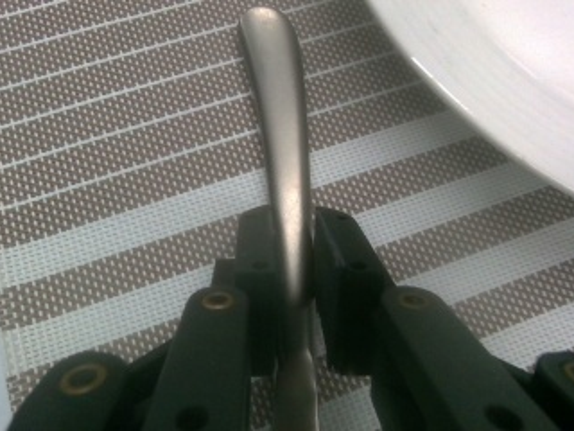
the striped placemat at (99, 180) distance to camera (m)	0.110
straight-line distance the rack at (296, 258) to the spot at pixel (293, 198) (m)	Not in view
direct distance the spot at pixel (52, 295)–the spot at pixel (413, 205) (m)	0.107
